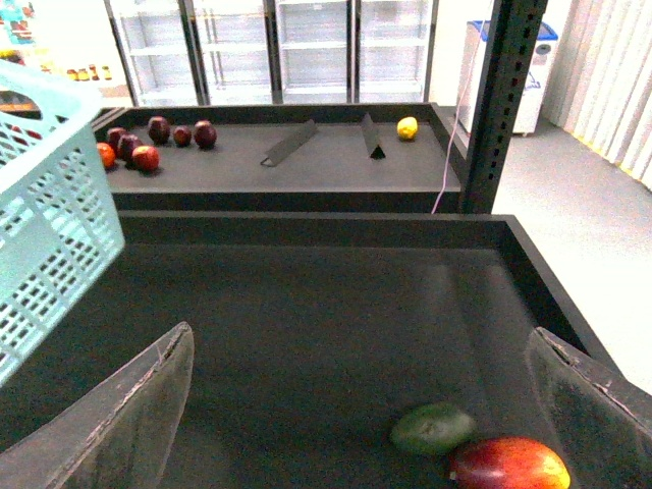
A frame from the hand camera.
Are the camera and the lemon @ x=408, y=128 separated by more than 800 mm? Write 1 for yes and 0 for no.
1
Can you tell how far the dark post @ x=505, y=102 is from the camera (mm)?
715
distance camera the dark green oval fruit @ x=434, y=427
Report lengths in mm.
467
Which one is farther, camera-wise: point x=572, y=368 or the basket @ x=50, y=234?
basket @ x=50, y=234
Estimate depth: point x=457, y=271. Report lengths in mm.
791
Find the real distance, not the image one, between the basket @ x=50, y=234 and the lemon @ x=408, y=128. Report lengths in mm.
1226
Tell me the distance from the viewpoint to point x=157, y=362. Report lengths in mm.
82
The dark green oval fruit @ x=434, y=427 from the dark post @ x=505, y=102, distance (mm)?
563
